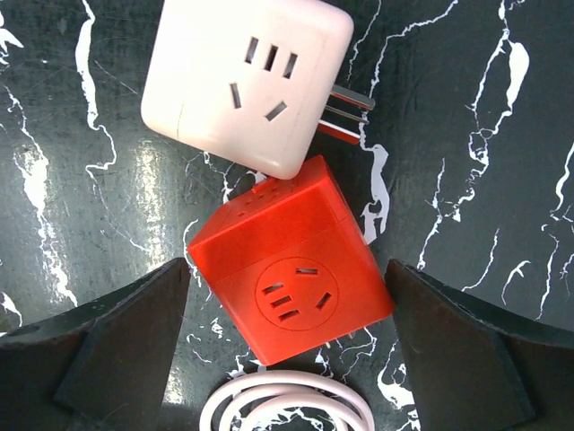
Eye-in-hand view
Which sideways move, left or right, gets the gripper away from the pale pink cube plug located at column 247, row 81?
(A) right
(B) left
A
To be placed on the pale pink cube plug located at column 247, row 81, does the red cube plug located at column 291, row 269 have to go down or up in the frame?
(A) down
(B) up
B
